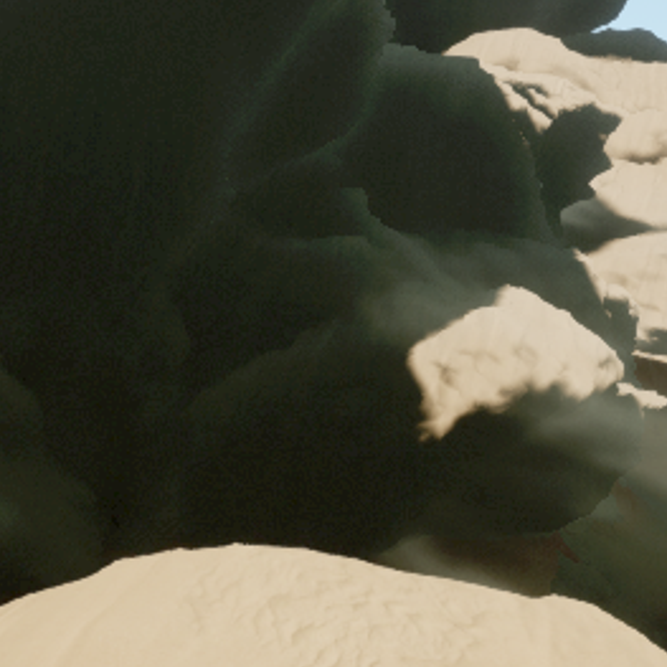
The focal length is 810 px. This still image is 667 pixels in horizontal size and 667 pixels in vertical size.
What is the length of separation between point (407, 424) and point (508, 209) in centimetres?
2575

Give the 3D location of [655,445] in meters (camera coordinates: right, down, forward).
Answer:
(21.22, 7.64, 56.47)

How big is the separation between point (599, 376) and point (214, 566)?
23.9 meters

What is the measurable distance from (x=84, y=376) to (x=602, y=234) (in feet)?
204

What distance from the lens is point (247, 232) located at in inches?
1513

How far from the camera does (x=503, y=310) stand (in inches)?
1225

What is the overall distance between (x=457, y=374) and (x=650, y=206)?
53.9 m

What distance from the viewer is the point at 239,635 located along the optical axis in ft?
26.3

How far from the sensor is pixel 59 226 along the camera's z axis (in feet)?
104

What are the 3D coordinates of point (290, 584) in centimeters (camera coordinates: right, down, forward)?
(-53, 292, 924)

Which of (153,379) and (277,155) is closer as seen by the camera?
(153,379)

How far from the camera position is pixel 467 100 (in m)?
49.0

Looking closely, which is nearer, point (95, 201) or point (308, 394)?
point (308, 394)

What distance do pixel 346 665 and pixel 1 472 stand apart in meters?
20.6

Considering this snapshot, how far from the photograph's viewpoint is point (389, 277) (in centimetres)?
3497

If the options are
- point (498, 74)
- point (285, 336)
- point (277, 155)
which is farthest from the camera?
point (498, 74)

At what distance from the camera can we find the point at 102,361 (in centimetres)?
3111

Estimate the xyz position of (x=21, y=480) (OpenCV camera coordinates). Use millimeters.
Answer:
(-10444, 4928, 25884)

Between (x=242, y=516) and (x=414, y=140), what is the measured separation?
23846mm

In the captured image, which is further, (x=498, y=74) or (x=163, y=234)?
(x=498, y=74)

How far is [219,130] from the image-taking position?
3251 cm

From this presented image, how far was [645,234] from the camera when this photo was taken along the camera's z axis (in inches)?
2980

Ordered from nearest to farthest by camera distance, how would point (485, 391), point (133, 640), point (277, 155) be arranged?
point (133, 640)
point (485, 391)
point (277, 155)
